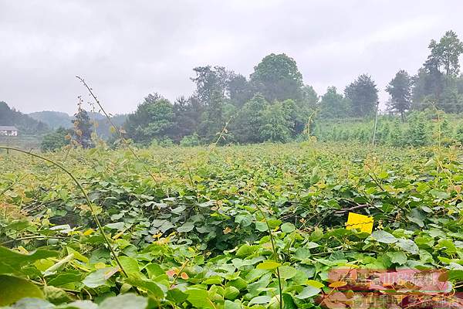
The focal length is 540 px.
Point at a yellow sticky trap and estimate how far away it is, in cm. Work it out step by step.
Location: (359, 222)
Edges: (347, 219), (372, 225)
Size in the image = √((372 - 347)² + (225 - 219)²) = 26 px
True size ≈ 22.0 cm
Depth = focal length · true size / size in the image = 540 · 22.0 / 26 = 456.9 cm
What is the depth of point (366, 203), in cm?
525.4
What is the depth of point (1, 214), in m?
4.797
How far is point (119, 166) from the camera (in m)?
6.172
